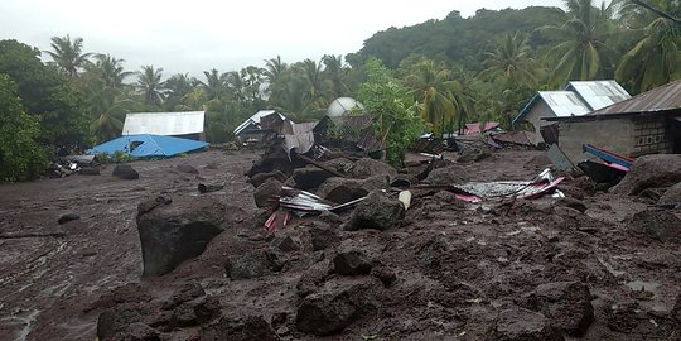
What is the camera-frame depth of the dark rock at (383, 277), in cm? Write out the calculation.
Edge pixels: (374, 267), (393, 283)
True size parallel to the image plane ≈ 31.0 cm
Size in pixels = √((393 - 374)² + (283 - 267)²) = 25 px
Focal length ≈ 490 px
Depth = focal length · true size / size in pixels = 490 · 31.0 / 25 = 607.6 cm
